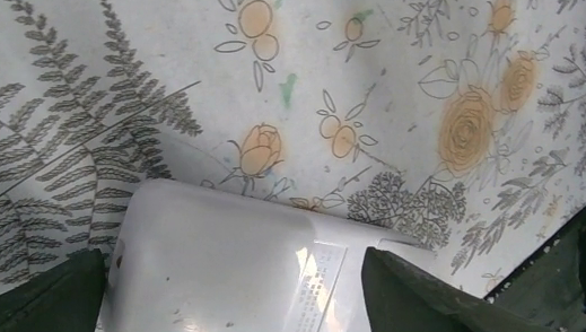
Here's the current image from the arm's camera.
Of the spot at x=444, y=80 and the remote control at x=238, y=284, which is a longer way from the camera?
Answer: The spot at x=444, y=80
For the log: distance between the spot at x=286, y=81 and the remote control at x=238, y=284 (cm)?
Answer: 7.2 centimetres
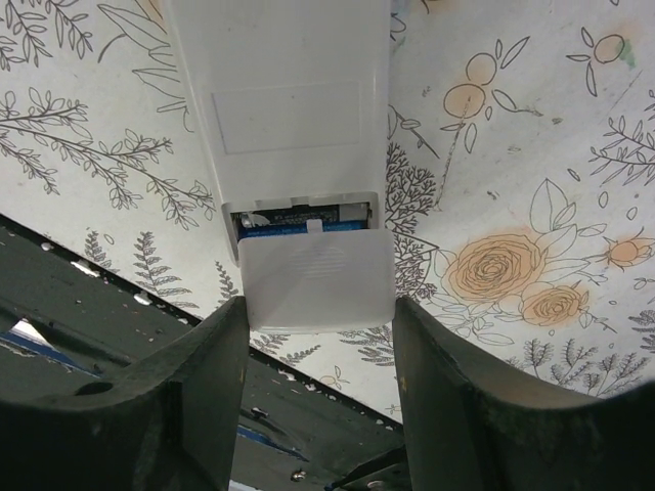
Of the spot at x=501, y=335 and the remote control at x=295, y=102, which is a longer way from the camera?
Answer: The spot at x=501, y=335
For the log: distance between the spot at x=197, y=193 and the remote control at x=295, y=102 (cm)?
Answer: 5.6 centimetres
